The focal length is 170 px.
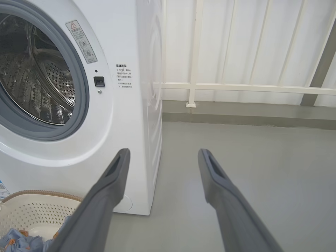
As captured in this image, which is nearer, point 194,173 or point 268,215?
point 268,215

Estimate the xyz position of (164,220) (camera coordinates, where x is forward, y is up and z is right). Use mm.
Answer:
(563, -306, -11)

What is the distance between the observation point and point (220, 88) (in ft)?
3.717

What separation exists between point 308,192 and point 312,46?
900 millimetres

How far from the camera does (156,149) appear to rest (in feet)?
2.085

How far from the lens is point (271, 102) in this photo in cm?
133.6

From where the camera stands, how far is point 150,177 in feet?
1.713

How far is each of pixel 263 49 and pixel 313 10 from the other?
1.011 ft

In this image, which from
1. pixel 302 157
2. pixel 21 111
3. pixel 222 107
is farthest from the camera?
pixel 222 107

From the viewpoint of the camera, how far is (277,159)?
0.861 meters

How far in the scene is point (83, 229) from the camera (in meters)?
0.054

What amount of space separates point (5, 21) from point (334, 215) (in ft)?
3.735

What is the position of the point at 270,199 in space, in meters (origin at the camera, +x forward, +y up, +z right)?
(0.650, -0.268, 0.372)

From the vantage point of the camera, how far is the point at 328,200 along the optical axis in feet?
2.120

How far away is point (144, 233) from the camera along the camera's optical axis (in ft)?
1.713

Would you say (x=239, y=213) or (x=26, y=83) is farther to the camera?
(x=26, y=83)

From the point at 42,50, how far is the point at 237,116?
3.590 feet
